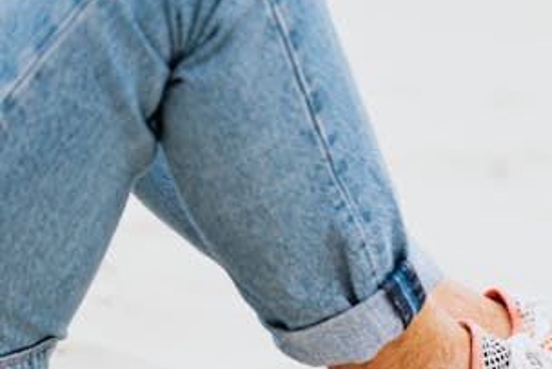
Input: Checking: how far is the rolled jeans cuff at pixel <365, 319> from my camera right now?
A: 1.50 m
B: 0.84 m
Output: A
